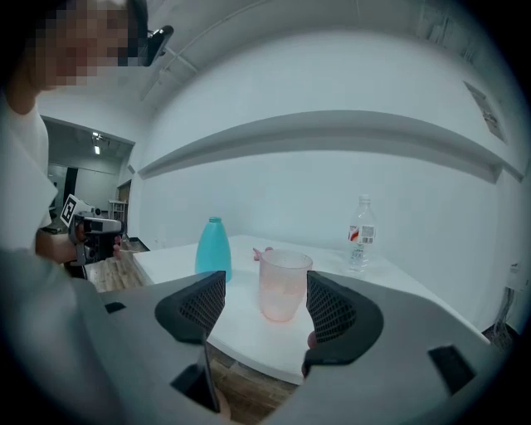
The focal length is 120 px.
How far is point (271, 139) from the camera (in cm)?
82.4
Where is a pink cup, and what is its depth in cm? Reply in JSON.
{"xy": [290, 261], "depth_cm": 19.8}
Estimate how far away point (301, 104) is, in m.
0.57
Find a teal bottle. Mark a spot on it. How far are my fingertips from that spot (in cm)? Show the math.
Where the fingertips would meet: at (255, 269), depth ≈ 10.7 cm
Teal bottle: at (212, 257), depth ≈ 23.3 cm
Ahead = object depth − fingertip depth = 23.3 − 10.7 = 12.6 cm
Right of the fingertips ≈ -9.5 cm
Down from the fingertips ≈ 4.2 cm
Total distance = √(ahead² + right² + down²) = √(12.6² + (-9.5)² + 4.2²) = 16.3 cm
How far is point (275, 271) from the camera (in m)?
0.15
